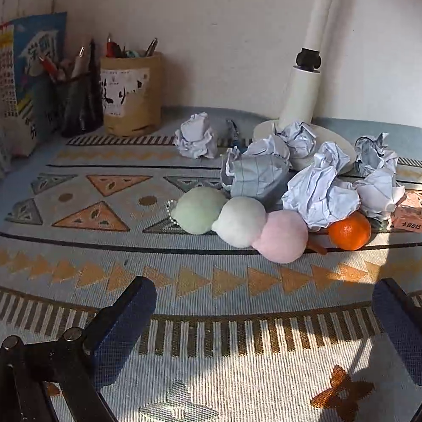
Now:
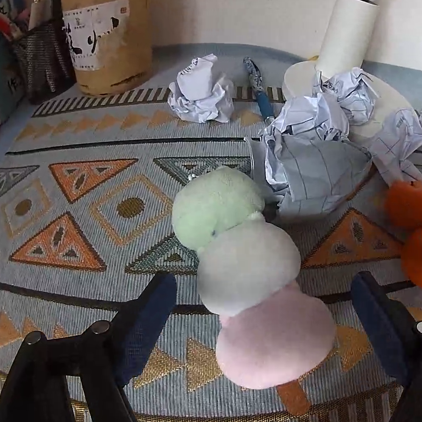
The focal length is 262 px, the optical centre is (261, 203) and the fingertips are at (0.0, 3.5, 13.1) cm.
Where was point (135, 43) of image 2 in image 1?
[152, 101]
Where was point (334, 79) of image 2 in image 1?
[286, 129]
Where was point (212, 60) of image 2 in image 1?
[204, 116]
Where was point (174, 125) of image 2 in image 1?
[177, 159]
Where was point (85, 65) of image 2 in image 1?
[114, 112]
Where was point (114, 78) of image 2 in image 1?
[135, 125]
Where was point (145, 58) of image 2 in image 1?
[156, 114]
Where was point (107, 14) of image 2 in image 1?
[134, 77]
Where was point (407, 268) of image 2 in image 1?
[334, 239]
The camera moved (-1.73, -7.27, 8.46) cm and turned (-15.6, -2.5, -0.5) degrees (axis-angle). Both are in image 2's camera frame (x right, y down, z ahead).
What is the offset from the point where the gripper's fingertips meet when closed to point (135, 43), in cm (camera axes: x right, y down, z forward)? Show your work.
Same point in image 1: (152, 101)
Lens distortion: too large to triangulate
Depth by eye ≈ 20.2 cm
Right of the camera ≈ -12.6 cm
Down from the camera ≈ -16.0 cm
From the fingertips = (right, down, depth) − fingertips = (-12.6, -16.0, 20.2) − (0.0, 3.5, 13.1) = (-12.6, -19.5, 7.1) cm
Between the fingers? no
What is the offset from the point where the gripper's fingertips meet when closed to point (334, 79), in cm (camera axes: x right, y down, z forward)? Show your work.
Same point in image 1: (286, 129)
Lens distortion: too large to triangulate
Depth by eye ≈ 20.4 cm
Right of the camera ≈ 6.3 cm
Down from the camera ≈ -10.9 cm
From the fingertips = (right, down, depth) − fingertips = (6.3, -10.9, 20.4) − (0.0, 3.5, 13.1) = (6.3, -14.4, 7.3) cm
Between the fingers? no
